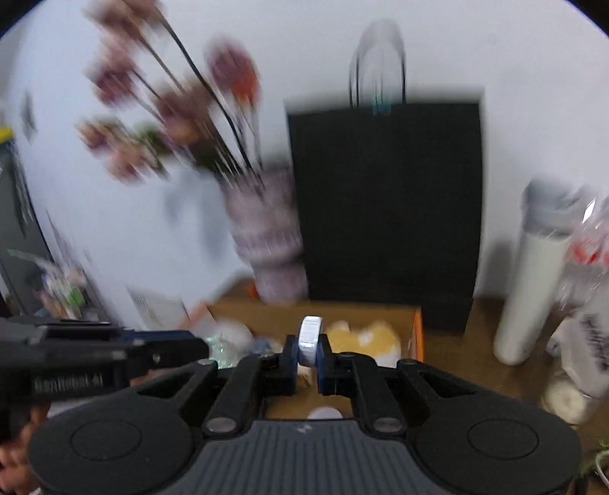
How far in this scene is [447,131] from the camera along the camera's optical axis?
0.250 meters

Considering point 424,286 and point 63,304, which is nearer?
point 424,286

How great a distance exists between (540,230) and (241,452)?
1.032ft

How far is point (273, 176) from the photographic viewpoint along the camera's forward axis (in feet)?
1.291

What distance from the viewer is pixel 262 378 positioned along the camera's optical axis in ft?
0.290

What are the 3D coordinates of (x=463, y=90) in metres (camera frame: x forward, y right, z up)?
(0.291, 0.222, 0.260)

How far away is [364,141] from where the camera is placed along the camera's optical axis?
0.308 meters

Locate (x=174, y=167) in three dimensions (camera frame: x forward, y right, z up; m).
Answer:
(0.601, -0.321, 0.260)

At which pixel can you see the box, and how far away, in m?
(416, 331), 0.300 m

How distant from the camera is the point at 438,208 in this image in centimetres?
30.2

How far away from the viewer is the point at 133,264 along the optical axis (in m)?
0.942

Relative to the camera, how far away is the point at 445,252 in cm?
32.4

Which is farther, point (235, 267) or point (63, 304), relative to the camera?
point (63, 304)

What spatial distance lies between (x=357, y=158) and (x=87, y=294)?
1.741 metres

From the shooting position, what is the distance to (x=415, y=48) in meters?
0.284

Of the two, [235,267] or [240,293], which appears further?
[235,267]

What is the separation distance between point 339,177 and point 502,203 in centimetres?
26.3

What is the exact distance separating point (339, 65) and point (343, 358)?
42.5cm
